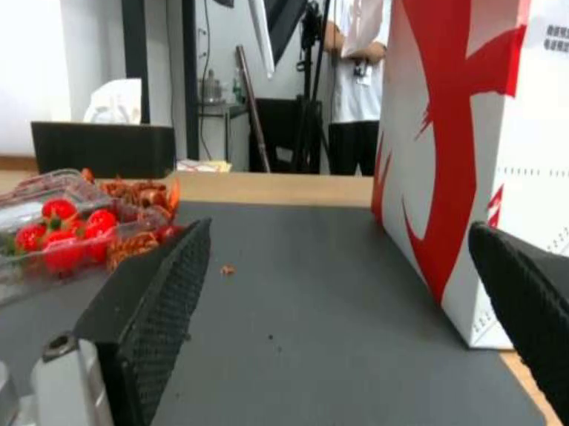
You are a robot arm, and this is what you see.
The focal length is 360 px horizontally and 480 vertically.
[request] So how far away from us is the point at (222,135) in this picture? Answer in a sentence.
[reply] It's roughly 74.3 inches from the lens.
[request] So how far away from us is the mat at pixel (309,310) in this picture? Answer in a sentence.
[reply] It's roughly 11.6 inches from the lens.
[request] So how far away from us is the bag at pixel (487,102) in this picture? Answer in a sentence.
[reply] It's roughly 8.7 inches from the lens.
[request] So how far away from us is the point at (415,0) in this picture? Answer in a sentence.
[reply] It's roughly 12.2 inches from the lens.
